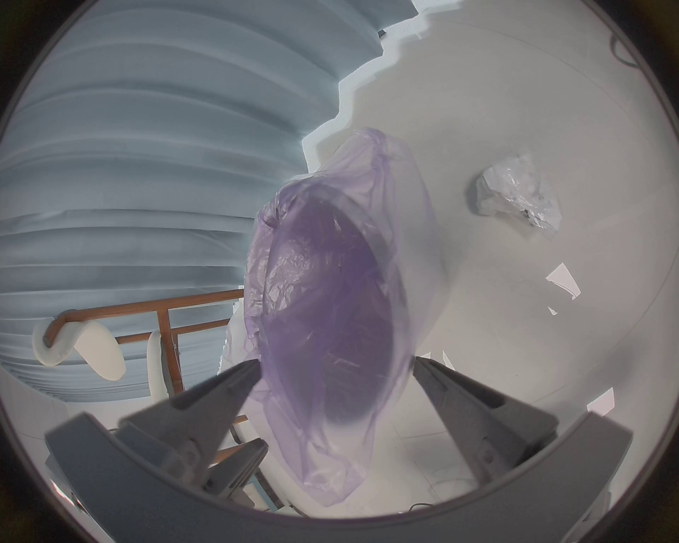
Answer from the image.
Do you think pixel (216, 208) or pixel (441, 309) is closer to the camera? pixel (441, 309)
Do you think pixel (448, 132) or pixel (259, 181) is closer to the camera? pixel (448, 132)
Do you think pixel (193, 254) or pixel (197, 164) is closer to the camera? pixel (197, 164)
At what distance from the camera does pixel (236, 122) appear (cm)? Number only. 31.0
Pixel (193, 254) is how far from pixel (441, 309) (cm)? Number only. 73.4
